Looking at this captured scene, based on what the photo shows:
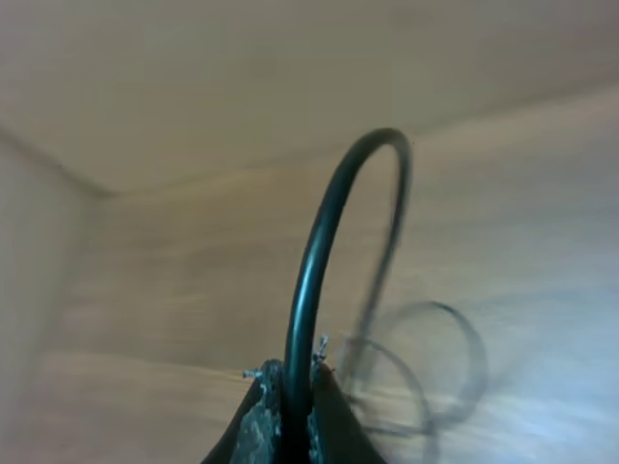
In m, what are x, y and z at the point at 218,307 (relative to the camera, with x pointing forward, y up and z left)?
(0.701, -0.126, 0.152)

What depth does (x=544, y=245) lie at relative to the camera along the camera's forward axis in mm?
472

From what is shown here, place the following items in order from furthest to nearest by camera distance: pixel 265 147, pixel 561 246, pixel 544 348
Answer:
pixel 265 147 → pixel 561 246 → pixel 544 348

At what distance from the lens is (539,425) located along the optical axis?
408 millimetres

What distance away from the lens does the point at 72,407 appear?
79.6cm

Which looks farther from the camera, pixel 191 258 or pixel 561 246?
pixel 191 258

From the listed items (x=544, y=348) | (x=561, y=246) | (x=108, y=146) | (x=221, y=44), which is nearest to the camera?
(x=544, y=348)

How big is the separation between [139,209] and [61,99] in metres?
0.30

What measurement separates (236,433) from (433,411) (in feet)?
1.51

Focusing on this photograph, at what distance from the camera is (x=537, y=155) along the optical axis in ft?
1.71

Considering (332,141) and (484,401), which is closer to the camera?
(484,401)

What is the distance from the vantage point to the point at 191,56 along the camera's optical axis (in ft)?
1.91

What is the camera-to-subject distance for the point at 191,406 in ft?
2.11

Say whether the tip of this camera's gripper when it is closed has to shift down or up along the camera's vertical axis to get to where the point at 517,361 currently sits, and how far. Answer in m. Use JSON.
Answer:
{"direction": "down", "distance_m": 0.102}

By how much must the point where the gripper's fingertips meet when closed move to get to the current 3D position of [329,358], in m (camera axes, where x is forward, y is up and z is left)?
(0.460, -0.134, -0.027)

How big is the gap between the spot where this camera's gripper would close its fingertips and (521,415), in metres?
0.42

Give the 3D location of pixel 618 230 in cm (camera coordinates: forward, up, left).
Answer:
(44.0, 0.2, -32.6)

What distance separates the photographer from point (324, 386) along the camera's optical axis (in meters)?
0.08

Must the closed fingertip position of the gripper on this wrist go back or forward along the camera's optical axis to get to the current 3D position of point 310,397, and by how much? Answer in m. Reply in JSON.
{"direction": "back", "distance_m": 0.017}

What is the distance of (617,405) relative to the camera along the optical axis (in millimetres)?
384

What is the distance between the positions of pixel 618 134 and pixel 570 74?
0.09m

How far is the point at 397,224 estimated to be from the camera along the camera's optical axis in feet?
1.92

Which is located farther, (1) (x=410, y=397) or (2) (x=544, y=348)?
(1) (x=410, y=397)

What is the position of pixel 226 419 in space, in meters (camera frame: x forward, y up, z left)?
(0.601, -0.270, 0.120)

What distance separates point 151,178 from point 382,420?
28.14 inches

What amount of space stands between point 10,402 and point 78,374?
182 mm

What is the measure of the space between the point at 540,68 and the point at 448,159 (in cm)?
15.2
